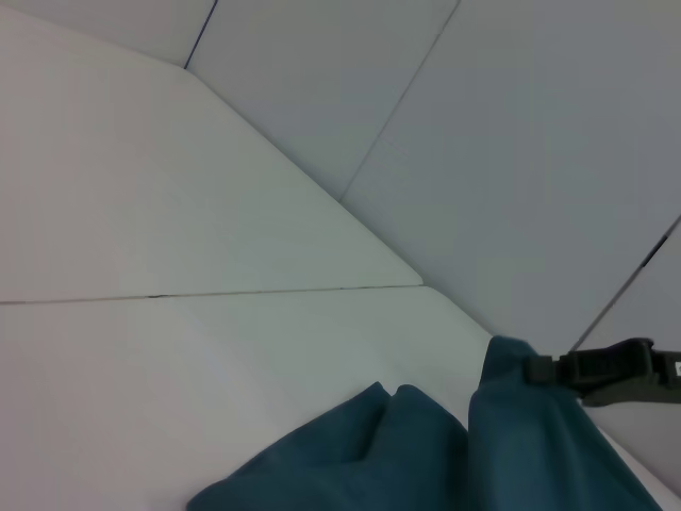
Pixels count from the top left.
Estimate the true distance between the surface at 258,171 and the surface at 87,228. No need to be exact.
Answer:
About 383 millimetres.
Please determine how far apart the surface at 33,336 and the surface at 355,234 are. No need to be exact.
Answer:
About 545 millimetres.
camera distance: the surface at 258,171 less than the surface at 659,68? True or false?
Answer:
False
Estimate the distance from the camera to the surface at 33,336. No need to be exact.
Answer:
Estimated at 370 millimetres.
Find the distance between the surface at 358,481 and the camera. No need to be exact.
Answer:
409 millimetres.
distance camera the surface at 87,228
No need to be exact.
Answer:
504 millimetres.
